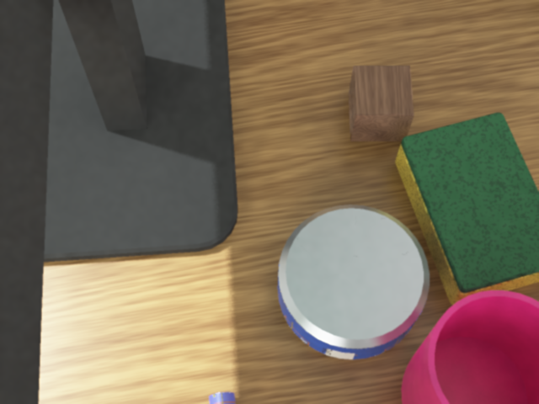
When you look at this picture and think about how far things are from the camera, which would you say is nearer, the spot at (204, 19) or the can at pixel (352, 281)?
The can at pixel (352, 281)
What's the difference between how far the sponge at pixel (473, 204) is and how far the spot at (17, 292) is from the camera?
17.9 cm
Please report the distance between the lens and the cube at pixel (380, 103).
50.4 cm
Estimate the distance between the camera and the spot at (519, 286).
49.0 cm
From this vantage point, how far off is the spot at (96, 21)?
41.9 cm
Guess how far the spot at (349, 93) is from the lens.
53.6 cm
